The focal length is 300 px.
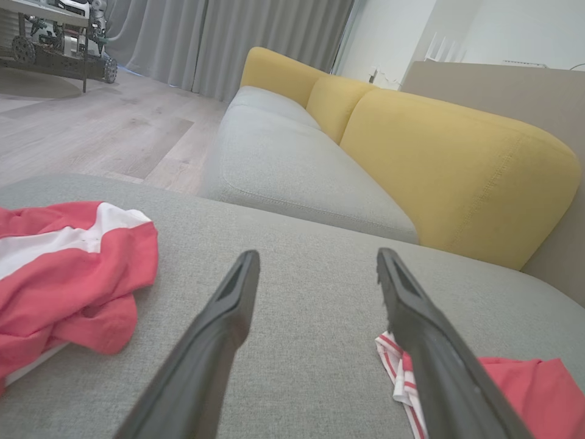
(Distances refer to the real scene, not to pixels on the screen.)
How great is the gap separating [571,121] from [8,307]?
3.855 feet

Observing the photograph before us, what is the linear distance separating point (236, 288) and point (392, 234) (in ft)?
2.290

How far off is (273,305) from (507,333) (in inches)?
12.35

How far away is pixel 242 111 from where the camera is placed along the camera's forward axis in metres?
1.352

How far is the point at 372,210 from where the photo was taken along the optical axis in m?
0.740

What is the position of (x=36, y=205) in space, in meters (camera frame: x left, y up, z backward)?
(0.280, 0.015, -0.340)

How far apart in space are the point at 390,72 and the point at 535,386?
2102 mm

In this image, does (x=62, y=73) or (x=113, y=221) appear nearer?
(x=113, y=221)

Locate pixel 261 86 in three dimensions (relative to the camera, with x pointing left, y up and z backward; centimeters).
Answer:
(26.6, 118.6, -273.3)

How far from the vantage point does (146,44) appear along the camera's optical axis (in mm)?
3234

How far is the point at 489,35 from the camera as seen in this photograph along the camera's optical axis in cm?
148.2

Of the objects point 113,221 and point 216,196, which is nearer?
point 113,221

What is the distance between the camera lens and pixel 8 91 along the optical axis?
165.3 cm

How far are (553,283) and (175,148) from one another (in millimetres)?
1734

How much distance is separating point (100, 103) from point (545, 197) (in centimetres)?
236.6

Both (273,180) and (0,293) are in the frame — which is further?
(273,180)

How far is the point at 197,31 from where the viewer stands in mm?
3212

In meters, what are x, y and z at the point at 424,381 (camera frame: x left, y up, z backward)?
(-0.031, -0.038, -0.066)

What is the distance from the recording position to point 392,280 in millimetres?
85

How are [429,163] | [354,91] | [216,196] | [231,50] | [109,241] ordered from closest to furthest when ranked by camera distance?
[109,241] → [216,196] → [429,163] → [354,91] → [231,50]

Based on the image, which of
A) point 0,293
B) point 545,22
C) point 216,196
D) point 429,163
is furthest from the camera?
point 545,22

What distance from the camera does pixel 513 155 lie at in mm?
647

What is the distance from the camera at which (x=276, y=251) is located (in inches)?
14.63
